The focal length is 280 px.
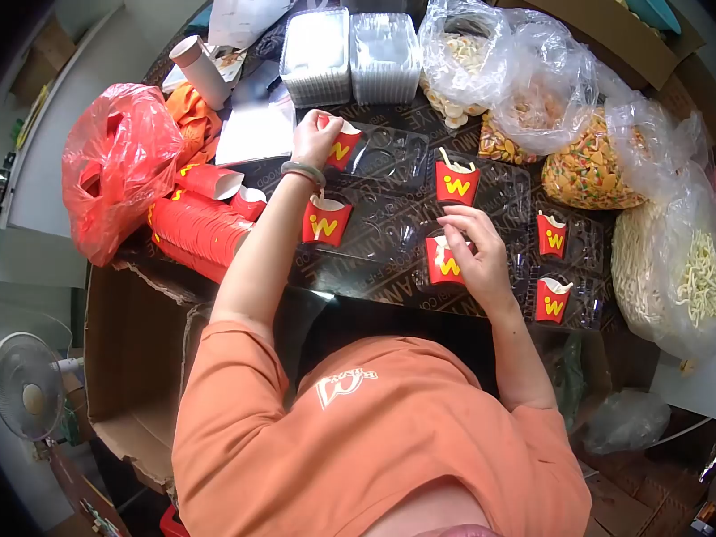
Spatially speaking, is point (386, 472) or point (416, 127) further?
point (416, 127)

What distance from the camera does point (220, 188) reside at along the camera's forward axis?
44.2 centimetres

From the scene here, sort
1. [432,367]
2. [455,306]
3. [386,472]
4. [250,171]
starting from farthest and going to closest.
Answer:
1. [250,171]
2. [455,306]
3. [432,367]
4. [386,472]

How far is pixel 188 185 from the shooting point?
43.9 centimetres

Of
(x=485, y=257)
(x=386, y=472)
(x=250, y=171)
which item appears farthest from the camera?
(x=250, y=171)

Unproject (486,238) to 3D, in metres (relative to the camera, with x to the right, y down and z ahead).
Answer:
(0.148, -0.036, 0.293)

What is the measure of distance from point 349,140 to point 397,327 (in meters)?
0.521

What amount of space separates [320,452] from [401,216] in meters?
0.375

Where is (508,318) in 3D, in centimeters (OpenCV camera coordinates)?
(18.5, 6.1, 30.0)

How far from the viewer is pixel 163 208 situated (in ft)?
1.374

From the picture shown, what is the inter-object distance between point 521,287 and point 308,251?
1.269 feet

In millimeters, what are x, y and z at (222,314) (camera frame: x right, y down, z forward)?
(-163, 54, 297)

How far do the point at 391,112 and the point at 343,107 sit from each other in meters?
0.097

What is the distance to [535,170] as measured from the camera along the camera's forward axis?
45.5 cm

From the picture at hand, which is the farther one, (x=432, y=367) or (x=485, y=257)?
(x=432, y=367)

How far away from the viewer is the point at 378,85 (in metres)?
0.418

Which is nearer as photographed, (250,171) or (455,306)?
(455,306)

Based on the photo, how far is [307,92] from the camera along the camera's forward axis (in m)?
0.436

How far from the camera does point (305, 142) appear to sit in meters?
0.355

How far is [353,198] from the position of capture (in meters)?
0.465

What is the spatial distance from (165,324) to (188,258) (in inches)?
11.88

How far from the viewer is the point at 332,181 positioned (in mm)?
471

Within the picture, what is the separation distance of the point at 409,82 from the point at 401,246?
0.305m
